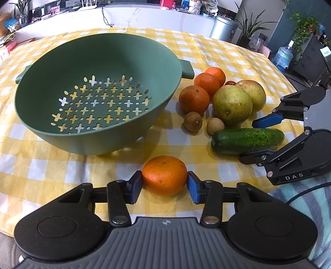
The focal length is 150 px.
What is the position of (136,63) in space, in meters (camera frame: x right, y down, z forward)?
(-0.049, -0.121, 0.228)

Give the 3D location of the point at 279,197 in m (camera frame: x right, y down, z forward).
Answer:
(0.175, 0.092, 0.179)

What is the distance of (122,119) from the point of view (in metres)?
0.206

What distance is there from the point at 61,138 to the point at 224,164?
188 mm

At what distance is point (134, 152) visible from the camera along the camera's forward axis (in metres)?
0.180

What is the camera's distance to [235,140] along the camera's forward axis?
18.3 centimetres

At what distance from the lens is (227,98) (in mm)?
196

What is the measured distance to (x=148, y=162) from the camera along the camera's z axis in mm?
148

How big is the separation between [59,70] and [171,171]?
8.58 inches

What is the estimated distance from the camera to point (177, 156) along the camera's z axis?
190 mm

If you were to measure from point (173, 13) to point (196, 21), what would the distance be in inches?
11.13

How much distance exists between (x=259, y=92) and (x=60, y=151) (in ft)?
1.036

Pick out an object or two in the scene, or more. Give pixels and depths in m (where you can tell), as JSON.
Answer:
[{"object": "orange", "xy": [164, 175], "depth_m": 0.133}, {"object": "checked table", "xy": [217, 51], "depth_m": 0.419}, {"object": "green colander", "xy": [41, 115], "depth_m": 0.147}, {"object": "metal bin", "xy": [224, 28], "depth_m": 1.200}, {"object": "small red fruit", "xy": [230, 83]}, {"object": "white counter", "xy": [144, 14], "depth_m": 1.197}]

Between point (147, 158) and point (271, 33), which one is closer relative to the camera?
point (147, 158)

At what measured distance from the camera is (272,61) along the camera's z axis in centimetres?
186.3

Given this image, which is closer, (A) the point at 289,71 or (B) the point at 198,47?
(B) the point at 198,47

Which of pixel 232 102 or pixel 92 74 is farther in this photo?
pixel 92 74

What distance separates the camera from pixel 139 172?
140mm
